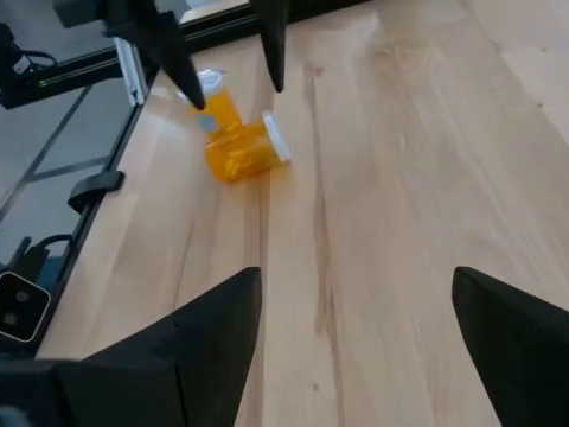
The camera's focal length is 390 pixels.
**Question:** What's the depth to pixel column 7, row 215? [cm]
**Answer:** roughly 204.3 cm

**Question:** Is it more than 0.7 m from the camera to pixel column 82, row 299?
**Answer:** no

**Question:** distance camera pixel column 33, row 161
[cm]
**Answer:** roughly 235.6 cm

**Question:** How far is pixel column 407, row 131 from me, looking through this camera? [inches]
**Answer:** roughly 13.0 in

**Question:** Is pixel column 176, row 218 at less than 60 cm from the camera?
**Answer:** yes

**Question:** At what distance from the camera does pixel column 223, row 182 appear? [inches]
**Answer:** roughly 14.2 in

